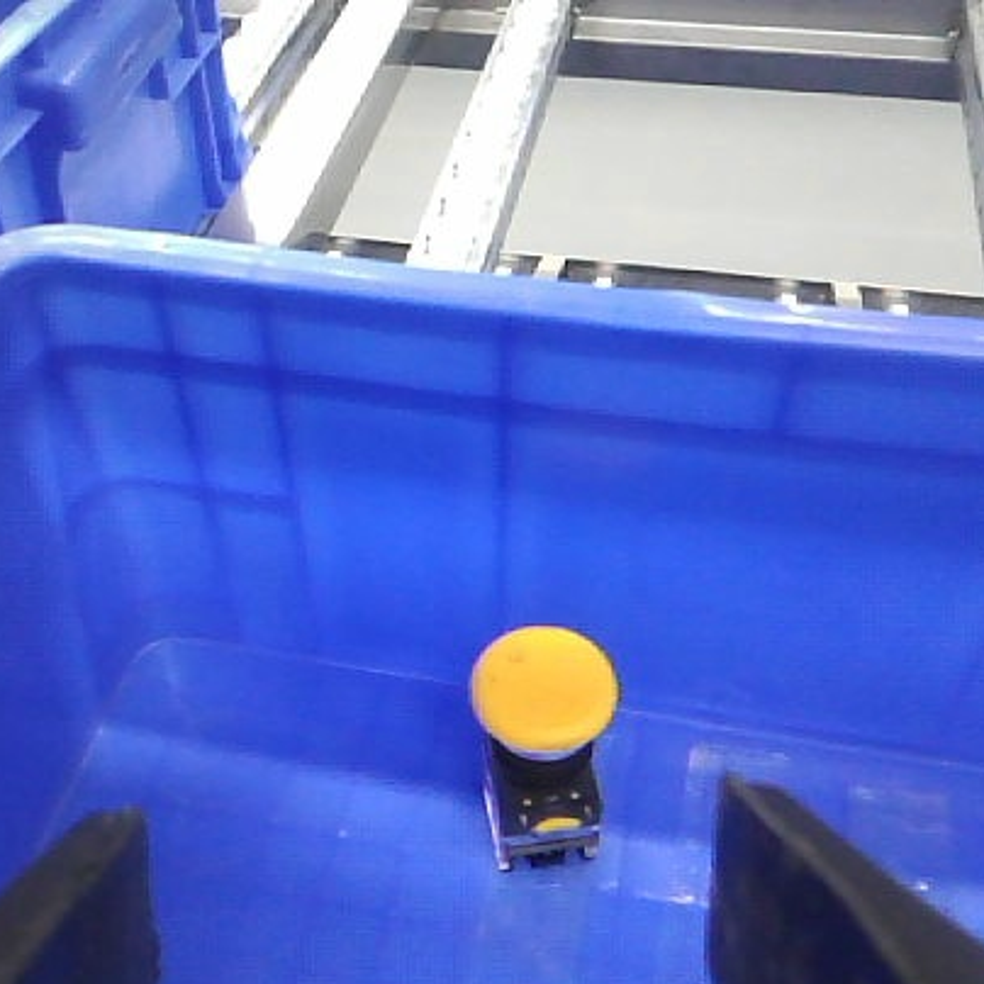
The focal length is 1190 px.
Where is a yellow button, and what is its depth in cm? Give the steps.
Pixel: (546, 688)
Endpoints: (471, 689), (617, 689)
Apparent size = 617 - 471 = 146 px
Real size ≈ 3.7 cm
Depth = focal length × real size / apparent size = 1190 × 3.7 / 146 = 30.2 cm
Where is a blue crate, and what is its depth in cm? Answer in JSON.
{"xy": [166, 524], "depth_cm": 36.5}
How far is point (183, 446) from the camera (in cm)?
33.8
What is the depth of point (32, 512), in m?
0.33
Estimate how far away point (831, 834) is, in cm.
10.2
